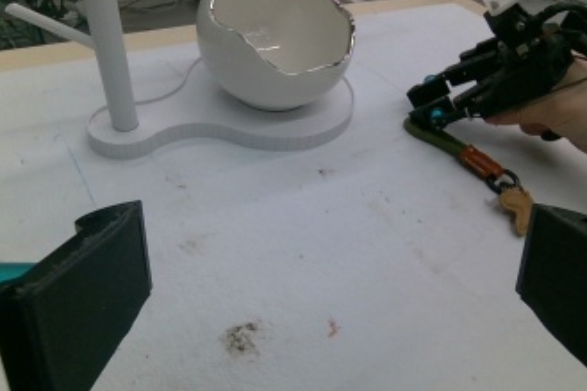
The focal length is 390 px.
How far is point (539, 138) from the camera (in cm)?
42.0
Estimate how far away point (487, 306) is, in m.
0.26
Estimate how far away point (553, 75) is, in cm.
32.1
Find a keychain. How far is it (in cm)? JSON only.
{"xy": [504, 183], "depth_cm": 34.4}
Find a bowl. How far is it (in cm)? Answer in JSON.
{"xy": [273, 25], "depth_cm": 37.3}
